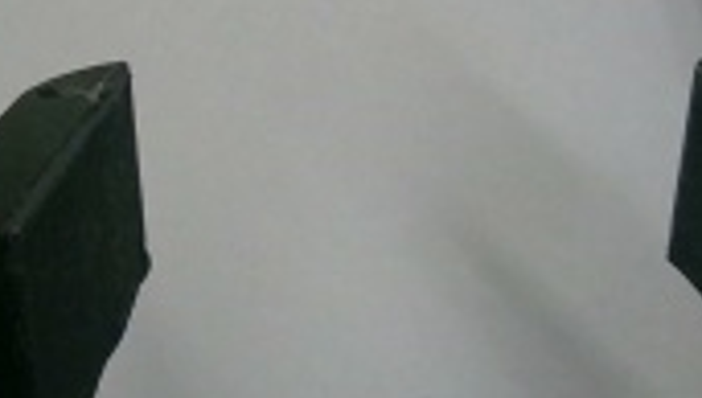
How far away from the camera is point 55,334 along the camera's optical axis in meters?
0.08

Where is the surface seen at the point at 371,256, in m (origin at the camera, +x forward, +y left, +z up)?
(0.171, -0.004, -0.011)

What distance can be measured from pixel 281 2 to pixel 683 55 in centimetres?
8.8

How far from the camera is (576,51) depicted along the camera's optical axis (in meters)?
0.18

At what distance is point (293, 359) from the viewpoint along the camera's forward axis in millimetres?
166

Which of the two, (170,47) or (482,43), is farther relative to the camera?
(170,47)

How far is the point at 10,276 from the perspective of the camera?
0.230 ft

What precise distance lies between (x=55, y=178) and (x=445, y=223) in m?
0.10

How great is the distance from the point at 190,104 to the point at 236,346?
5.7cm

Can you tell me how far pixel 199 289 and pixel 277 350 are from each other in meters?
0.02

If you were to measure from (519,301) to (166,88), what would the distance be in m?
0.09

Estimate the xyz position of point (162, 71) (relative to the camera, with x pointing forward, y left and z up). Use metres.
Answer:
(0.202, 0.043, 0.029)

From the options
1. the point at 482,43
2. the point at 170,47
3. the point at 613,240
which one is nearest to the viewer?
the point at 613,240

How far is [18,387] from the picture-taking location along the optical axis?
0.07 meters

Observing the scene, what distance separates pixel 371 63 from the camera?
0.620ft

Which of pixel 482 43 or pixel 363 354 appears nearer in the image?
pixel 363 354

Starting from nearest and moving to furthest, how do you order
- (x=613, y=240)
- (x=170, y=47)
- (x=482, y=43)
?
(x=613, y=240)
(x=482, y=43)
(x=170, y=47)

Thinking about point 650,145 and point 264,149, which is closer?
point 650,145

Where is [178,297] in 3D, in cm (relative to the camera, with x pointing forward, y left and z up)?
(17.7, 3.4, -1.9)

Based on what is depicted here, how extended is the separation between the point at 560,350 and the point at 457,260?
2.5 cm

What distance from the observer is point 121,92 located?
0.313ft

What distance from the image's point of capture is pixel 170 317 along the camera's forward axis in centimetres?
17.6

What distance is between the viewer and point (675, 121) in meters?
0.17
